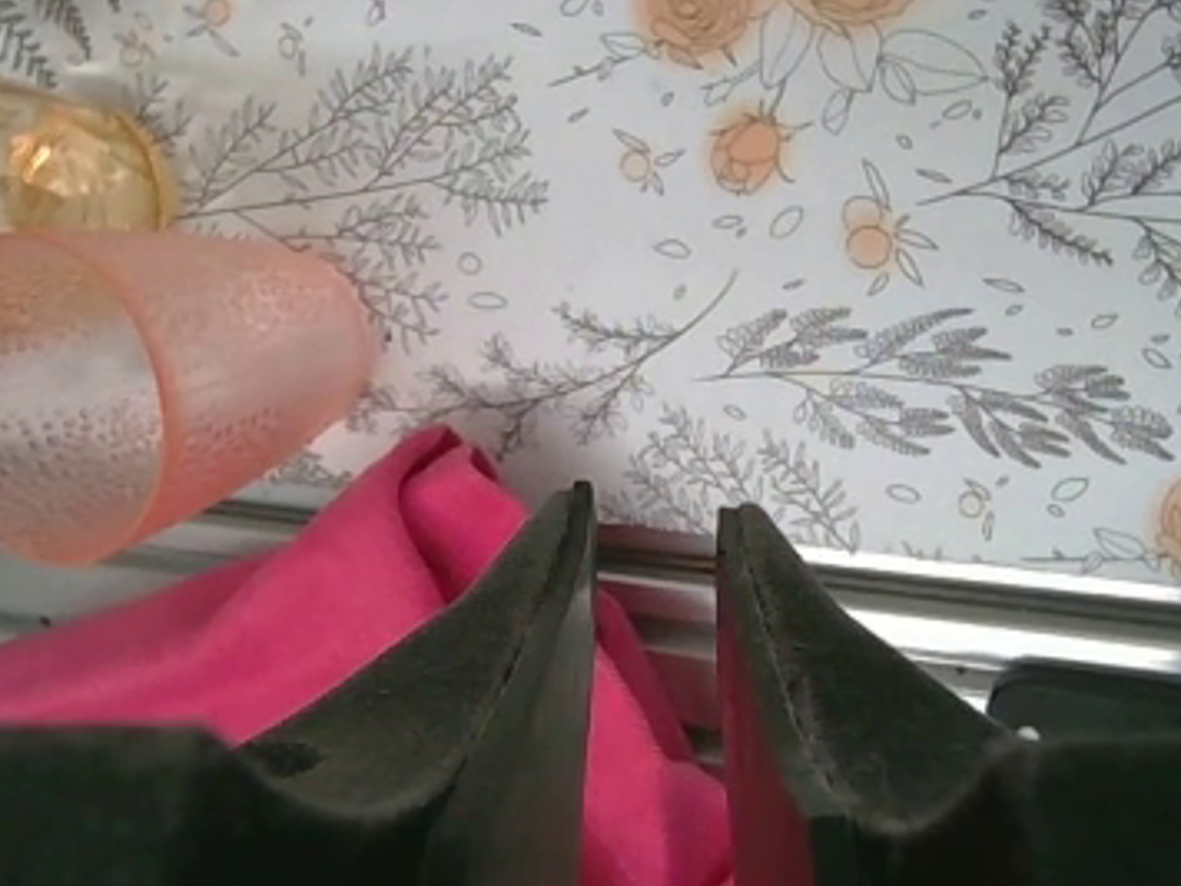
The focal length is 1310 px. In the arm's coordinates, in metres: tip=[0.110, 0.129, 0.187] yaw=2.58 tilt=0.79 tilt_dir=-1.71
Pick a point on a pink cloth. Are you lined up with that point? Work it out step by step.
Pink cloth: at (223, 652)
Spot straight below the gripper: (948, 330)
Error right in the image ~ -0.173 m
Error up in the image ~ -0.087 m
Image right, in the arm's axes = (cos(yaw), sin(yaw)) = (cos(2.58), sin(2.58)) = (-0.846, 0.533)
Image up, in the arm's axes = (-sin(yaw), cos(yaw)) = (-0.533, -0.846)
Move = error right * image right + error up * image up = -0.173 * (-0.846, 0.533) + (-0.087) * (-0.533, -0.846) = (0.193, -0.019) m
New position = tip + move = (0.110, 0.129) + (0.193, -0.019) = (0.303, 0.110) m
Distance to move = sqrt(0.193**2 + (-0.019)**2) = 0.194 m
Lined up (within 0.02 m)? 0.194 >= 0.02, so no
